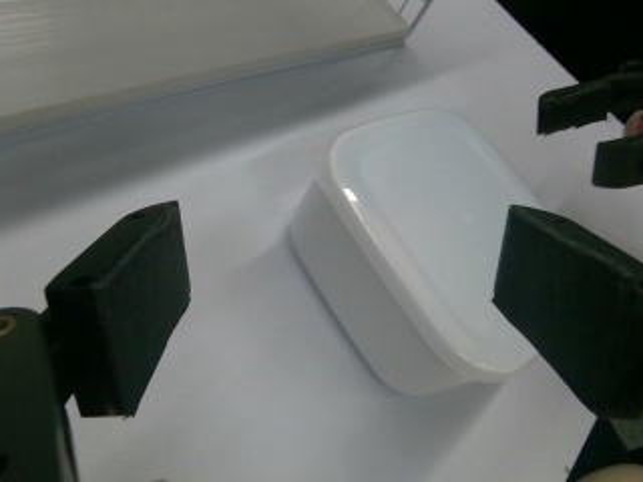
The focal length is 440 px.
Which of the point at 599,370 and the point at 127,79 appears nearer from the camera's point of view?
the point at 599,370

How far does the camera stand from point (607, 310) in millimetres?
76

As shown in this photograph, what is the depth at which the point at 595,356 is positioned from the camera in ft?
0.259

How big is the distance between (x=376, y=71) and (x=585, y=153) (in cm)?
23.9

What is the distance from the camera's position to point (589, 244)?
8.4cm

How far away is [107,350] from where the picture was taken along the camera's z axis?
71 mm

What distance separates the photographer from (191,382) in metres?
0.179

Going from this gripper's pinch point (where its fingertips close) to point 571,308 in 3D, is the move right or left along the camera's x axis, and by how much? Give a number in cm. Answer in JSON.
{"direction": "right", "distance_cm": 4.5}

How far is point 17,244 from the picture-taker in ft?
0.582

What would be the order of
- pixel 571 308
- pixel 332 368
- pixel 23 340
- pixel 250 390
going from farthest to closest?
1. pixel 332 368
2. pixel 250 390
3. pixel 571 308
4. pixel 23 340

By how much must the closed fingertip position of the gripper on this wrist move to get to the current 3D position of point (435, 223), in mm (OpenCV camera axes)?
(47, -3, 85)

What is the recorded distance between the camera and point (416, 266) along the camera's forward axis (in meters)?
0.176

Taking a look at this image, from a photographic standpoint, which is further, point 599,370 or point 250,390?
point 250,390

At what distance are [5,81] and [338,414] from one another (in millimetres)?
216

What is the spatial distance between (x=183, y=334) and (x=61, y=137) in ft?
0.377

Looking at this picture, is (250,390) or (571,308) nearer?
(571,308)

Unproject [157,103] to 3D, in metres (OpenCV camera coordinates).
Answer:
(-0.092, -0.078, 0.244)

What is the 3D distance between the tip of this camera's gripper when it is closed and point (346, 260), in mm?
88

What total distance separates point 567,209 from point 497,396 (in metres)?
0.200

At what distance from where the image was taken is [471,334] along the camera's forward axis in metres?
0.169

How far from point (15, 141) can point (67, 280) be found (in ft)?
0.559

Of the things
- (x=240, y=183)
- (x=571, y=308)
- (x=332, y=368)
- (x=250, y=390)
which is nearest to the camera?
(x=571, y=308)

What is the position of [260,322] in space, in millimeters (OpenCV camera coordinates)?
(-29, 38, 205)

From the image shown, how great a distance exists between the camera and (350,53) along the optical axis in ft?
1.117

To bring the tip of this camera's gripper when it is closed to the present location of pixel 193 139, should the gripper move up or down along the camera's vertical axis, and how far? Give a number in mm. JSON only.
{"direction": "up", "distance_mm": 52}

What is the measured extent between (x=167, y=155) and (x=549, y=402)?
0.840 feet

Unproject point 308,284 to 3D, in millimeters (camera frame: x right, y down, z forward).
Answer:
(-7, 22, 227)
